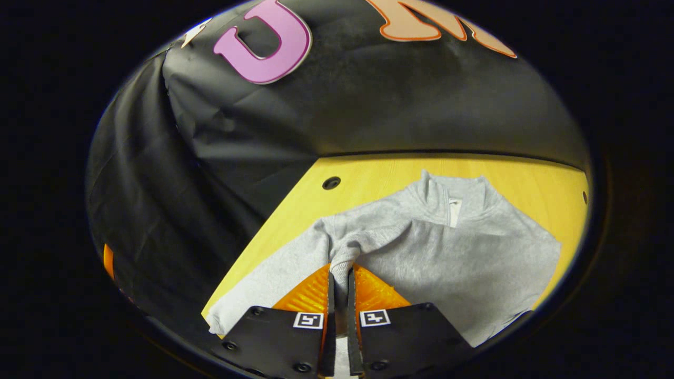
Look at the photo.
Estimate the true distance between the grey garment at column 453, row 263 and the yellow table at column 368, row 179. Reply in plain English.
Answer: roughly 13 inches
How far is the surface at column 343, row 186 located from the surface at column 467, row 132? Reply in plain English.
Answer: Approximately 14 inches.
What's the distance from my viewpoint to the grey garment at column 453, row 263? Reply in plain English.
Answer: Close to 7 inches.
